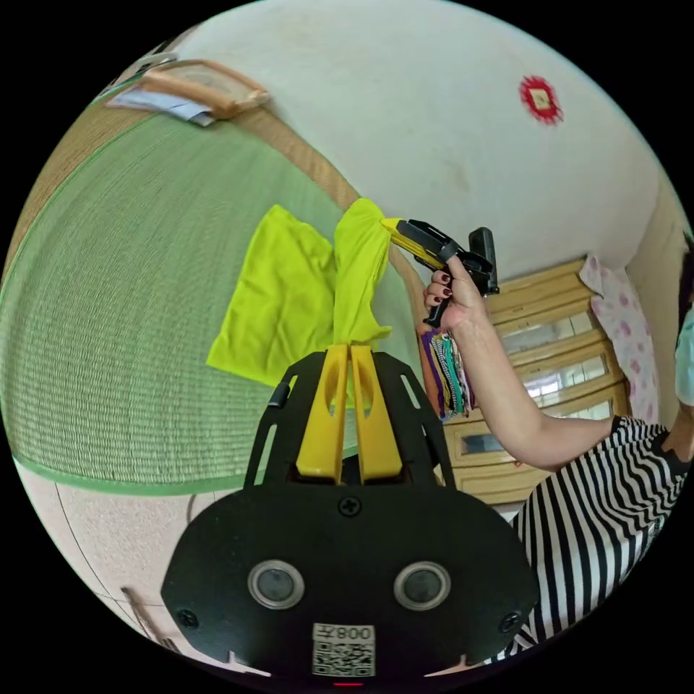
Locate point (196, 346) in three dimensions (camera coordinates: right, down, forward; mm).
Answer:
(-194, -9, 214)

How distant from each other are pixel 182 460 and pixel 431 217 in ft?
4.70

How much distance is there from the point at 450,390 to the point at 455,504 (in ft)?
3.25

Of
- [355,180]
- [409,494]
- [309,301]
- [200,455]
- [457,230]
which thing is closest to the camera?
[409,494]

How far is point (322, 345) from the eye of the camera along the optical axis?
0.37 m

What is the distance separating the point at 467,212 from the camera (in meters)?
0.94

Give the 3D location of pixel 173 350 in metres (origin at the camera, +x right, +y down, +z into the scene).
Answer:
(-0.211, -0.004, 0.188)

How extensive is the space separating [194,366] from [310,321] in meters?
0.21

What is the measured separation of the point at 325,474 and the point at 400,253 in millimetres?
1405

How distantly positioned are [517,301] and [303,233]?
211.7cm

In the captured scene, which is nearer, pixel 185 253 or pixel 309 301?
pixel 185 253

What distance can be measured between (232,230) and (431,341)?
960 mm

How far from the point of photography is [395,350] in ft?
2.36

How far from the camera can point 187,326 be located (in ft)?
0.68

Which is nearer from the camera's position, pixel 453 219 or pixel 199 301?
pixel 199 301

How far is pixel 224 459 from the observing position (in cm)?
20.3

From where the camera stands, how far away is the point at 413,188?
823mm

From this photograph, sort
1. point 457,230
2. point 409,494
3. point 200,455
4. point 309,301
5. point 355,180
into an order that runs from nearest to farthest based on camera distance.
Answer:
point 409,494 < point 200,455 < point 309,301 < point 355,180 < point 457,230

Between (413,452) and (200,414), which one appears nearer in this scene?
(413,452)

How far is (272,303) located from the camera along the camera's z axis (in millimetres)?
312

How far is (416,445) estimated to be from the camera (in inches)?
2.71

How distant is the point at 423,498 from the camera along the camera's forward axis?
48mm

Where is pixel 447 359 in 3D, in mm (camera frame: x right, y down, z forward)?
(478, 28, 948)
